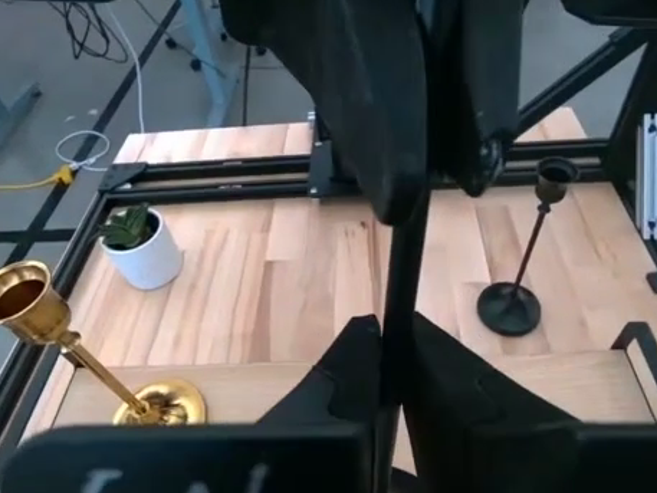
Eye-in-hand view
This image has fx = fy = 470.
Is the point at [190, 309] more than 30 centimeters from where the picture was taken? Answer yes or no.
Yes.
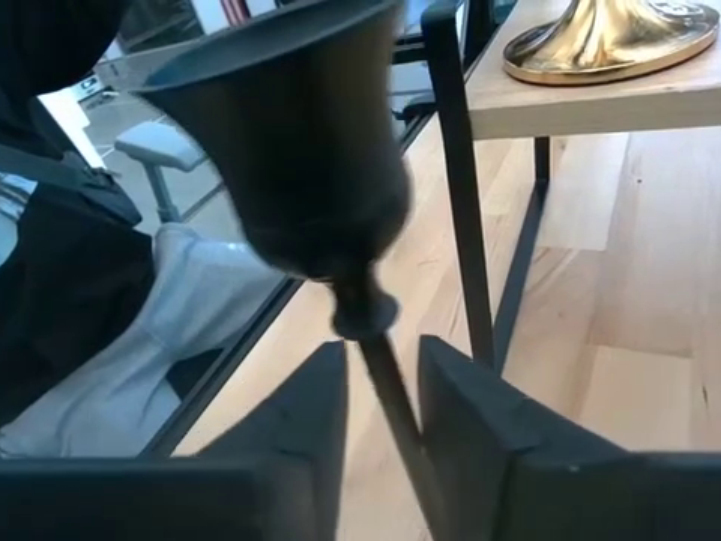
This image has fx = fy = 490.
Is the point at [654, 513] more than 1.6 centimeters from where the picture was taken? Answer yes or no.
Yes.
